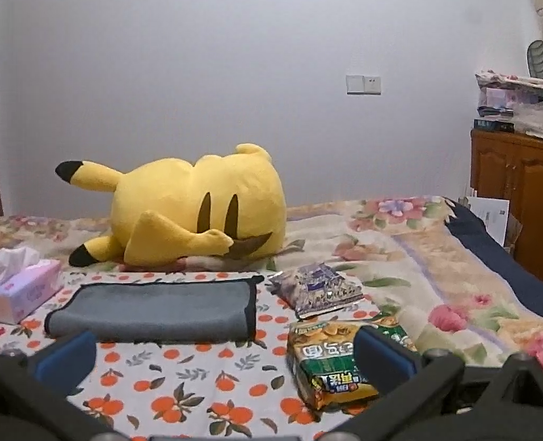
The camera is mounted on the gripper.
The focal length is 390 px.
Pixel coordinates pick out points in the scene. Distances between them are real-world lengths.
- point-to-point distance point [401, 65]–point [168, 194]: 1468 millimetres
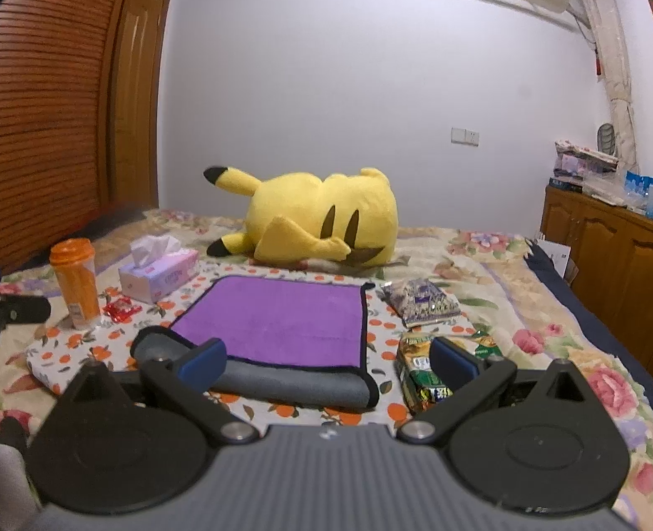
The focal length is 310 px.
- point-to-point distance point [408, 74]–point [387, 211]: 1267 millimetres
